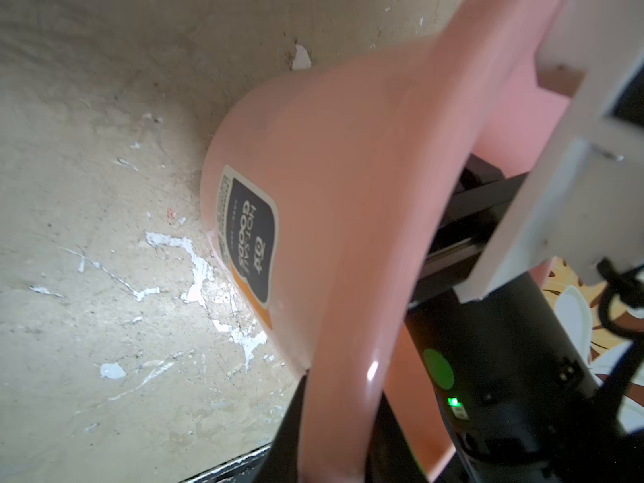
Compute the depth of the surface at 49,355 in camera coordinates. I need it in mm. 193 mm
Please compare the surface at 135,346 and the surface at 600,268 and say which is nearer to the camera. the surface at 600,268
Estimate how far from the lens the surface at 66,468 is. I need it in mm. 216 mm
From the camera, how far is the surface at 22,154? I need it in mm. 163 mm
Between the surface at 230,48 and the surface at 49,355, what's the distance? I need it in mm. 233 mm
